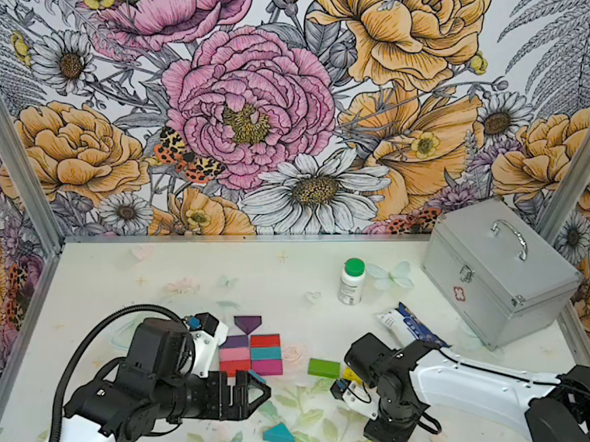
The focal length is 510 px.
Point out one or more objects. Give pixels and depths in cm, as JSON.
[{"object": "white bottle green cap", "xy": [349, 289], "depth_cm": 107.7}, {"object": "silver metal case", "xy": [476, 257], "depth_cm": 99.2}]
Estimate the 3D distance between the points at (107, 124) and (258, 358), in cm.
56.3
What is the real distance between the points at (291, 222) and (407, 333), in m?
0.406
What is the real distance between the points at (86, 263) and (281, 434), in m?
0.627
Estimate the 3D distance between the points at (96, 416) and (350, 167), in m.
0.776
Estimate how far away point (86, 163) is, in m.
1.110
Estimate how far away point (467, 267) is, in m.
1.013
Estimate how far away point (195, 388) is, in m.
0.687
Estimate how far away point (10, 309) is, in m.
1.084
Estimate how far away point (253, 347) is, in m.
1.031
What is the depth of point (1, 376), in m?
1.055
